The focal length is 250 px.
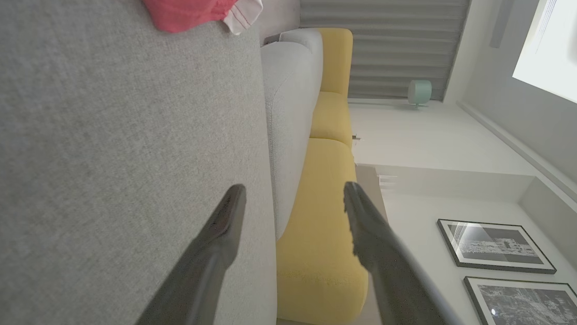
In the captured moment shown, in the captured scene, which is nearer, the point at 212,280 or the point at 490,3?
the point at 212,280

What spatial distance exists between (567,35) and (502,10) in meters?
1.132

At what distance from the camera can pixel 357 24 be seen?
3374 millimetres

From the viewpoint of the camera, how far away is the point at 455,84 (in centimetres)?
346.9

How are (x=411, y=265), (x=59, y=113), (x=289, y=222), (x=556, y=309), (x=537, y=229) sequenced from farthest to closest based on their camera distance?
(x=537, y=229)
(x=556, y=309)
(x=289, y=222)
(x=59, y=113)
(x=411, y=265)

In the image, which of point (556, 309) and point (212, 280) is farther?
point (556, 309)

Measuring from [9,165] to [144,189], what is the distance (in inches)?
2.47

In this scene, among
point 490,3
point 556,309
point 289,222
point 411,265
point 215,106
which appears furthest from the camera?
point 490,3

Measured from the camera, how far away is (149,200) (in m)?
0.146

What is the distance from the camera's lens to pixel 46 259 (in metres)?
0.096

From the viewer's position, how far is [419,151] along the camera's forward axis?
230.5 cm

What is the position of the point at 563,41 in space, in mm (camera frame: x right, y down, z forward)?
(2398, -1057, 2037)

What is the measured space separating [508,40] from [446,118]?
3.439ft

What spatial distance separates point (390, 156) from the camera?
2236mm

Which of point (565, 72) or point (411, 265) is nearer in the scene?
point (411, 265)

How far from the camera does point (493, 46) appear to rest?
297.6cm

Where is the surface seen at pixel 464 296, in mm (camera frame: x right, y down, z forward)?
(1022, 775, 1391)

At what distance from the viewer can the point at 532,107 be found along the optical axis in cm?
236.9

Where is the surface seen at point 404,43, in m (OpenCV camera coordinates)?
(1.561, -1.611, 3.389)

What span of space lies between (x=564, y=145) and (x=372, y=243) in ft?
9.937

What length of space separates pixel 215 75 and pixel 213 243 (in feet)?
0.570

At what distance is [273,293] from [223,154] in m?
0.438

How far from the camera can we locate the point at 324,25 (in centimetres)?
344.3
